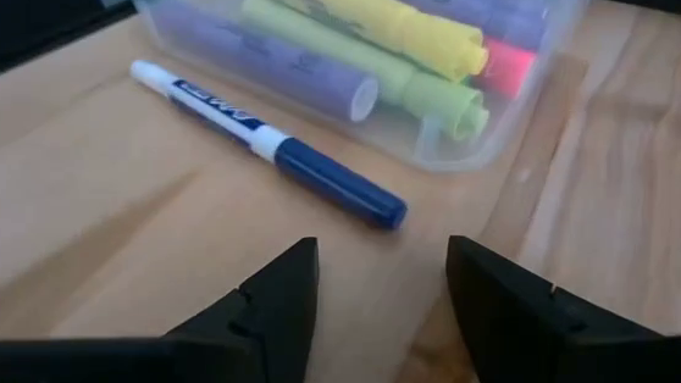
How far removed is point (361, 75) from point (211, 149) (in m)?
0.059

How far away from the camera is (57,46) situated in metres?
0.182

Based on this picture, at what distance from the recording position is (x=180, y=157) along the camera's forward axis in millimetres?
133

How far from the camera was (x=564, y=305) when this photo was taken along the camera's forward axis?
0.065 metres

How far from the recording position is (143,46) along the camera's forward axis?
0.183 m

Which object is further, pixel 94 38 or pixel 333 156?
pixel 94 38

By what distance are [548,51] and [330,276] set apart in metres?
0.138

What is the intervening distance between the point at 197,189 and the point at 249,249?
0.030m

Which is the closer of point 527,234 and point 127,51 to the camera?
point 527,234

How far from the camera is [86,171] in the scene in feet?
0.423

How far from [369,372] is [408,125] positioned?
0.085 meters

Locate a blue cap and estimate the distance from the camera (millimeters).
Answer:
(341, 184), 112 millimeters

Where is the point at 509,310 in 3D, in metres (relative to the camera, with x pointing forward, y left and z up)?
(0.072, -0.031, -0.022)

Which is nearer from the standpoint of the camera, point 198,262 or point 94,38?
point 198,262

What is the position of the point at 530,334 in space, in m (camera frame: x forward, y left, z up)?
(0.065, -0.032, -0.024)

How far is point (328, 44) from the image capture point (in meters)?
0.153

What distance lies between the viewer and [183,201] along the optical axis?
0.395 feet

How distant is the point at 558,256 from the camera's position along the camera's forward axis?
104 millimetres
